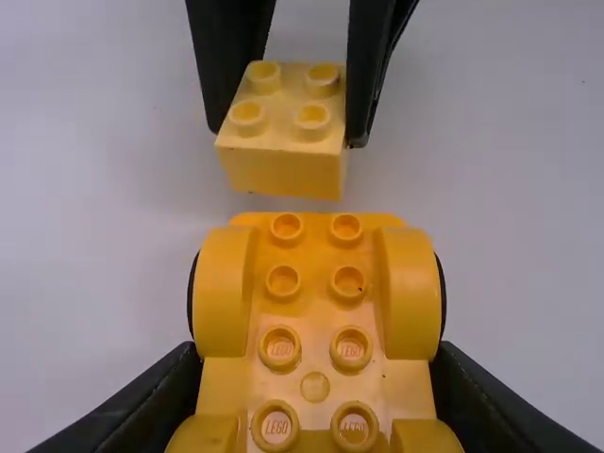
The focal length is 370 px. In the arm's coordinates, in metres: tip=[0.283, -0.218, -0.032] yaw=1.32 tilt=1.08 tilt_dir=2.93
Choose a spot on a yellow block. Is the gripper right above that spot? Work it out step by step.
Yellow block: at (279, 141)
Spot straight below the gripper: (311, 363)
Offset right in the image ≈ -0.006 m
Offset up in the image ≈ 0.046 m
Image right, in the arm's axes = (cos(yaw), sin(yaw)) = (cos(1.32), sin(1.32)) = (0.248, 0.969)
Image up, in the arm's axes = (-sin(yaw), cos(yaw)) = (-0.969, 0.248)
Move = offset right * image right + offset up * image up = -0.006 * (0.248, 0.969) + 0.046 * (-0.969, 0.248) = (-0.046, 0.006) m
Goal = tip + move = (0.283, -0.218) + (-0.046, 0.006) = (0.237, -0.212) m
Distance to move = sqrt((-0.046)^2 + 0.006^2) = 0.046 m
Lined up (within 0.02 m)? 0.046 >= 0.02, so no
